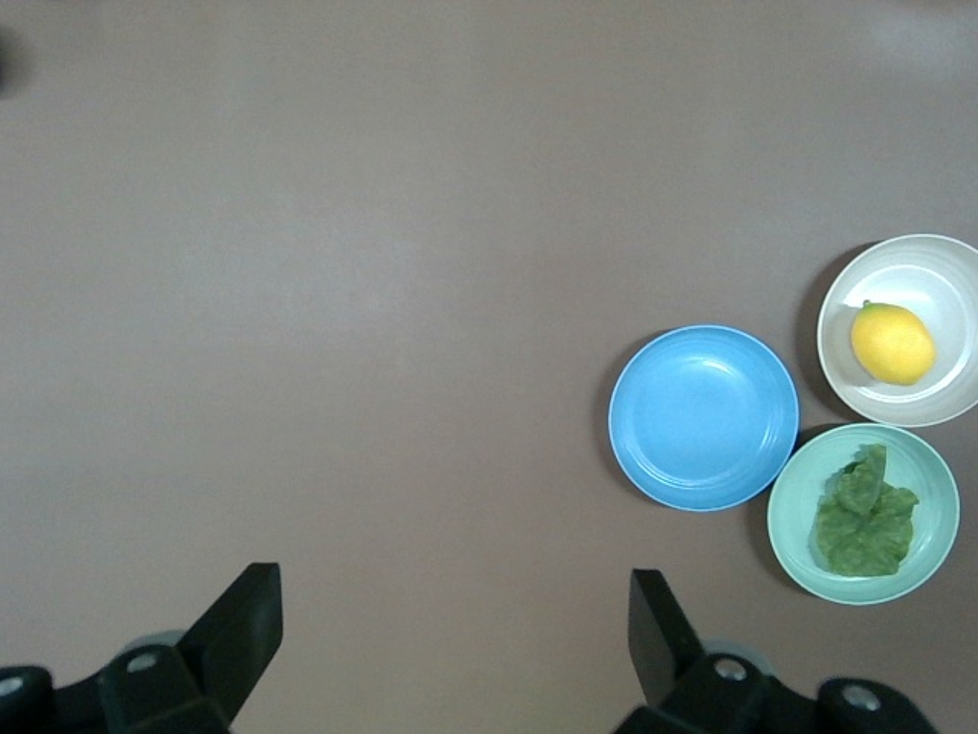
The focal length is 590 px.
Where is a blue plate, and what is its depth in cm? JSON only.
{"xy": [705, 401], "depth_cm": 63.8}
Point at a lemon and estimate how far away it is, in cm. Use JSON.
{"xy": [894, 350], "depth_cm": 56.5}
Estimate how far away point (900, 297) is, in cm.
61.4
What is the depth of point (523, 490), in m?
0.661
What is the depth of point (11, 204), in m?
0.657
